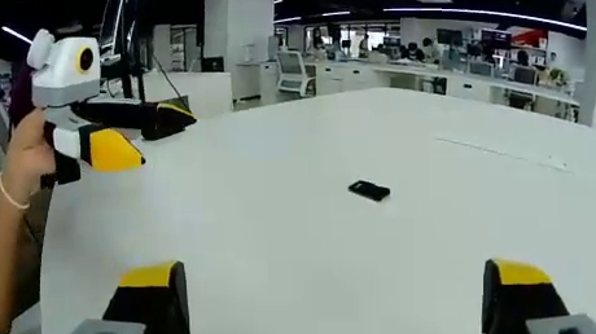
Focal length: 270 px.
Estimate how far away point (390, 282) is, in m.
0.173
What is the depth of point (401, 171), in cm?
35.4
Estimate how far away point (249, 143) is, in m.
0.448
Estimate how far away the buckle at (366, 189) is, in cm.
31.3
